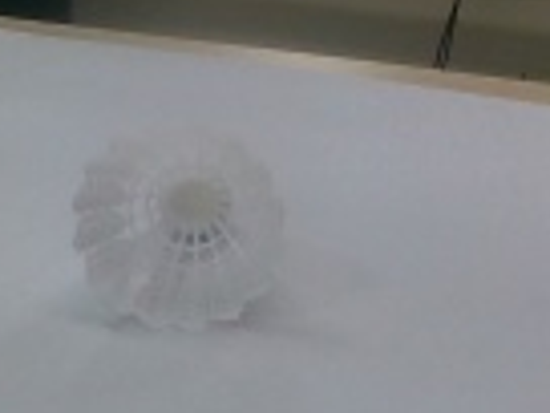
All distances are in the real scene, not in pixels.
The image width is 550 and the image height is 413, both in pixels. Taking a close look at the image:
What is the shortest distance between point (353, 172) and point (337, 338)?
12.8 centimetres

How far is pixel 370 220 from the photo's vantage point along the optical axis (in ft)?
1.12

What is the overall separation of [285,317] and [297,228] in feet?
0.21

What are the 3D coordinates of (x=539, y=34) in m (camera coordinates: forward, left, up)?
(1.484, -0.413, 0.273)

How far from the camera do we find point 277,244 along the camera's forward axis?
266 millimetres

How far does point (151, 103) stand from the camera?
0.47 m

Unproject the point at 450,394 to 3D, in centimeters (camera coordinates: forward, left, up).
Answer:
(24.2, -4.6, -5.0)

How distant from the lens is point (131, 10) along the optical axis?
5.856 feet

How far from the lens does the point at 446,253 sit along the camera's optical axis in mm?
317

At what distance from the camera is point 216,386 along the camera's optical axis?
24.2cm

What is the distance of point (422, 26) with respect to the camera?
1.55m

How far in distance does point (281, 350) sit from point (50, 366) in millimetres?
67

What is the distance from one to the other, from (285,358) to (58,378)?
0.07 m

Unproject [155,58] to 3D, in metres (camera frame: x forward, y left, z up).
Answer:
(0.542, 0.075, 0.091)

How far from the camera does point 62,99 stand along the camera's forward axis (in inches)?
18.57

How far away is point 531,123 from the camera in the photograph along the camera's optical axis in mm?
435
